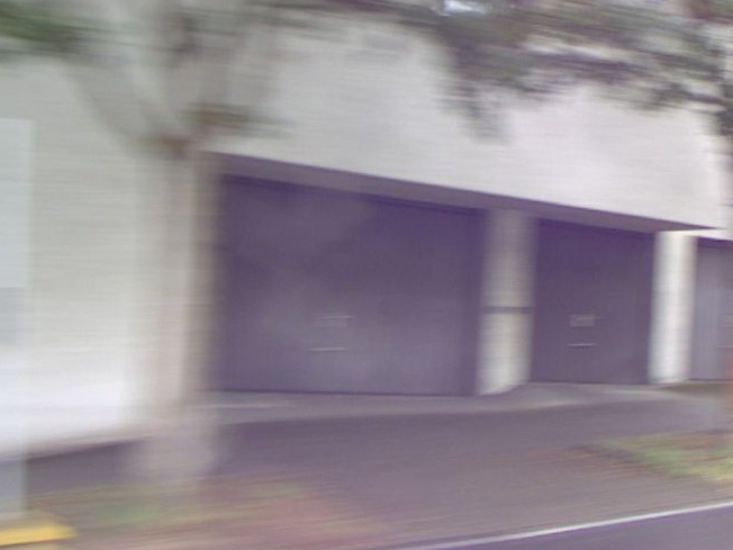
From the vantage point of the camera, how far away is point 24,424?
10593 mm

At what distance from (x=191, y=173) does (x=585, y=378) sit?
8.35m

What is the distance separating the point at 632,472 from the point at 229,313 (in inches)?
221

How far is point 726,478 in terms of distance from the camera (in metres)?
9.08

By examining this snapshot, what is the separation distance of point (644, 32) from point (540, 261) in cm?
681

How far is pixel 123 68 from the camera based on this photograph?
11.0 m

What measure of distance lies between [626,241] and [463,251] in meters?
2.89

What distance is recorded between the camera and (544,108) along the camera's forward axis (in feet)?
44.0

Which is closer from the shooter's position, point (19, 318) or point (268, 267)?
point (19, 318)

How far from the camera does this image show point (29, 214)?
10625 millimetres

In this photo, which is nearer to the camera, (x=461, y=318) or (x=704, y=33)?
(x=704, y=33)

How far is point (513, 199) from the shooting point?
1461cm

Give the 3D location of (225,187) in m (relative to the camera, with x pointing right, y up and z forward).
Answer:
(-1.58, 0.96, 13.08)

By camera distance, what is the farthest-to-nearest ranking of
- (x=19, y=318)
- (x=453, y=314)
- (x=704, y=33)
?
(x=453, y=314), (x=19, y=318), (x=704, y=33)

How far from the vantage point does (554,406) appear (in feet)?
41.4

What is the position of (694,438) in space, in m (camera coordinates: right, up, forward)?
(3.13, -1.50, 10.25)

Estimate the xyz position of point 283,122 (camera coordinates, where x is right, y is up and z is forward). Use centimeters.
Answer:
(-82, 154, 1178)

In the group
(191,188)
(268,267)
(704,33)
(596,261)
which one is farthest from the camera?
(596,261)

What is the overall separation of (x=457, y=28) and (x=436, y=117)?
168 inches

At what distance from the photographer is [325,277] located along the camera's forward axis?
13.7m

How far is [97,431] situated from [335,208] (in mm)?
4217

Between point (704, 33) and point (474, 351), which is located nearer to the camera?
point (704, 33)

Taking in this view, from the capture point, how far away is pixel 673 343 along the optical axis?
16147 millimetres
